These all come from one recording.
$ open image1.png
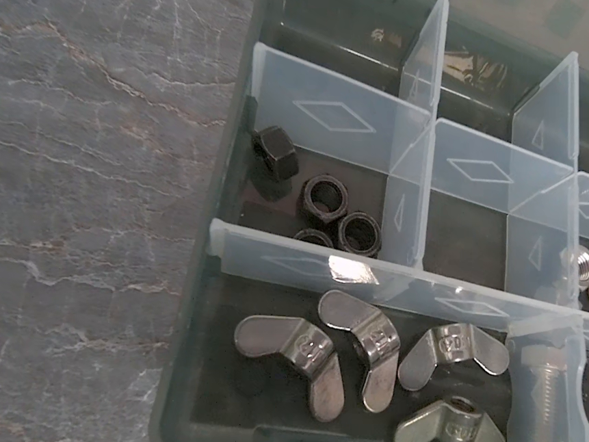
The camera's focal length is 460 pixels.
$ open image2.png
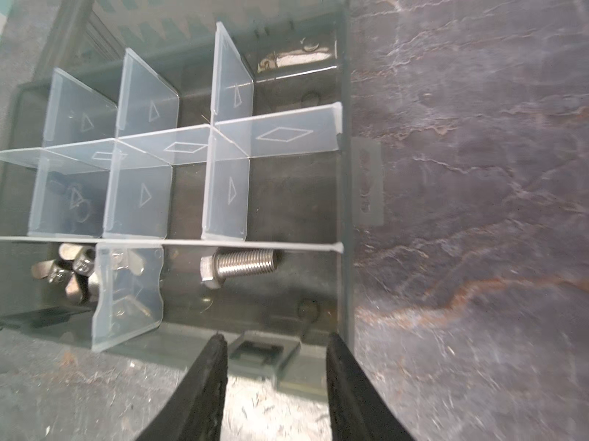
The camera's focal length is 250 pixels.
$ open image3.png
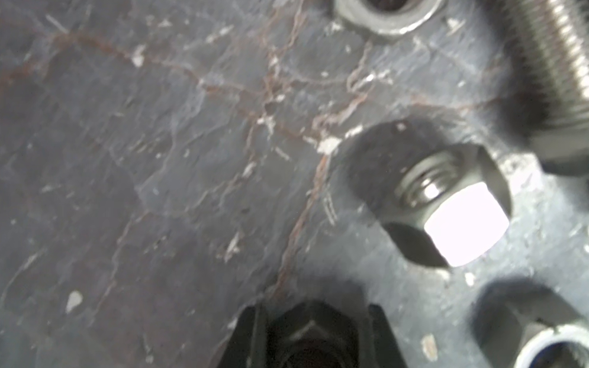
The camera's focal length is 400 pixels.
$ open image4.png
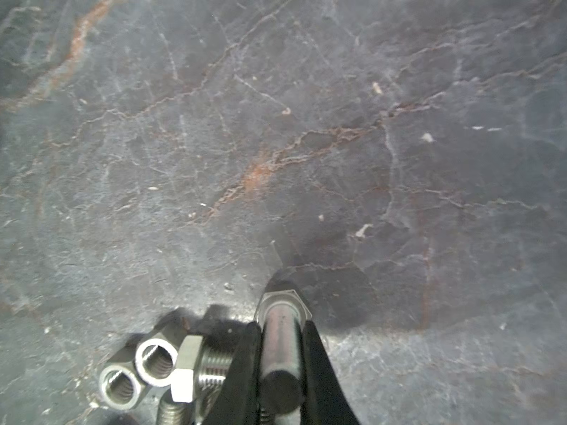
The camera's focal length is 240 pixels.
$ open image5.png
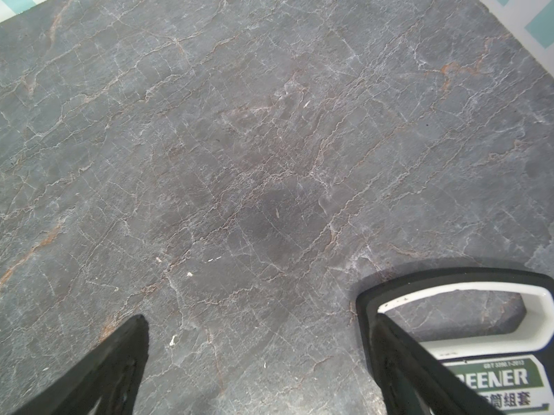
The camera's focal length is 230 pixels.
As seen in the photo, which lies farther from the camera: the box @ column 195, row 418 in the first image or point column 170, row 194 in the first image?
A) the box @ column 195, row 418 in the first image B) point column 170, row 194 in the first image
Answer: B) point column 170, row 194 in the first image
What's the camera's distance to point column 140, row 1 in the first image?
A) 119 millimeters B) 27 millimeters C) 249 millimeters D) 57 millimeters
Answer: C) 249 millimeters
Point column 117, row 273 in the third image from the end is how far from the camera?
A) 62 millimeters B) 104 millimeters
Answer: B) 104 millimeters
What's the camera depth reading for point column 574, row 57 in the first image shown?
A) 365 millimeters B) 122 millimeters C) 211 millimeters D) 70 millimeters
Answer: C) 211 millimeters
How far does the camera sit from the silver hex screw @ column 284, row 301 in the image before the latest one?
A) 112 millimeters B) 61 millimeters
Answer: A) 112 millimeters
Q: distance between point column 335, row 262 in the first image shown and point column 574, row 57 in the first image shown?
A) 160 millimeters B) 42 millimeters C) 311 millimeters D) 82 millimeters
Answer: A) 160 millimeters
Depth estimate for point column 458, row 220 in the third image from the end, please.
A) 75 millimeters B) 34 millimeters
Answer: A) 75 millimeters
